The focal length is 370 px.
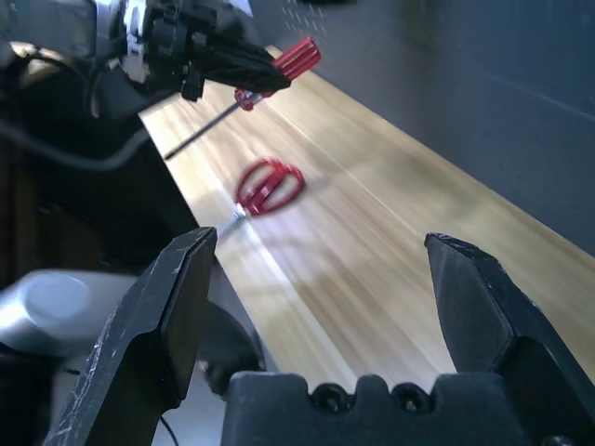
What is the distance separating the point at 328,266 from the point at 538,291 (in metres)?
0.193

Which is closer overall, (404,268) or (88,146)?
(404,268)

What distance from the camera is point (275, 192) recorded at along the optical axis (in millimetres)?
471

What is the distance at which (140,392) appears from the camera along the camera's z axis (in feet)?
0.248

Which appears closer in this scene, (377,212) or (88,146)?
(377,212)

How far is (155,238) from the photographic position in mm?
1098

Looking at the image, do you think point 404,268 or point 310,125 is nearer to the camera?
point 404,268

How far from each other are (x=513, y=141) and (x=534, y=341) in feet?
1.058

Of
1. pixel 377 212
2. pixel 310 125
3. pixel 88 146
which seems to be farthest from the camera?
pixel 88 146

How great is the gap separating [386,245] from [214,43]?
25.2 cm

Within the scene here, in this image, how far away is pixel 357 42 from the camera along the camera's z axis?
0.468 m

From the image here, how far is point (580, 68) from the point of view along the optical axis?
0.255m

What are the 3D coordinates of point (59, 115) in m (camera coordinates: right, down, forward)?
(-0.475, -0.224, 0.750)

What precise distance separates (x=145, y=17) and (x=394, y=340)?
0.330 meters

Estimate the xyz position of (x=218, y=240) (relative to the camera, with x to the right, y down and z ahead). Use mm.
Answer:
(-85, 19, 440)

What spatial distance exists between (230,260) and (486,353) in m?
0.353

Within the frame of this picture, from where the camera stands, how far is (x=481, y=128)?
0.366 metres

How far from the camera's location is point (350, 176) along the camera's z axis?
1.511ft

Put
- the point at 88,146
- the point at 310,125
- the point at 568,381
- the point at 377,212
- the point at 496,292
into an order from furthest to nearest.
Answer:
the point at 88,146, the point at 310,125, the point at 377,212, the point at 496,292, the point at 568,381

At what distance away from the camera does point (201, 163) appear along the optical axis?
0.542m

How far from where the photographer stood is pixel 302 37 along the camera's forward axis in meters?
0.585

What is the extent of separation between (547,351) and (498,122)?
1.077 ft

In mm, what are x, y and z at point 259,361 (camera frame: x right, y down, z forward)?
(-53, 238, 635)
